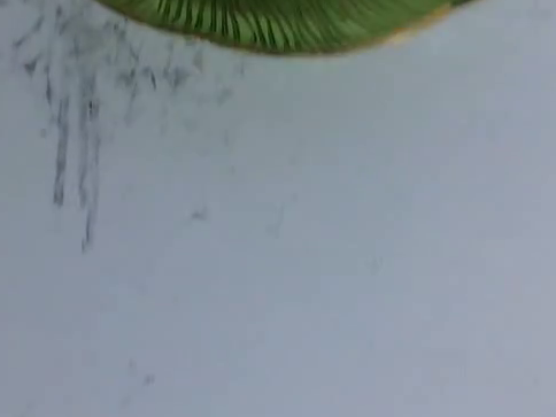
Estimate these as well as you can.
Work out how far the surface at (x=134, y=99) is from the surface at (x=423, y=80).
Answer:
around 0.118 metres
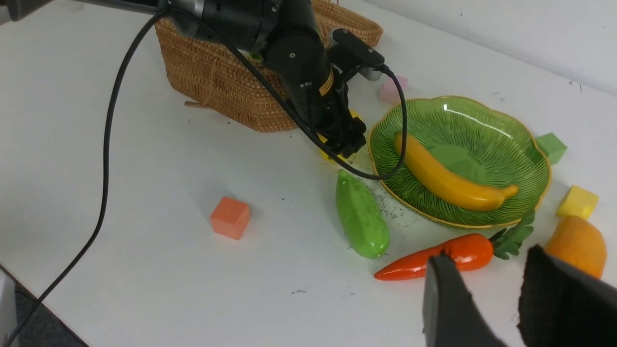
Work out how far the surface at (x=348, y=16) is from the surface at (x=395, y=280).
Answer:
around 0.525 metres
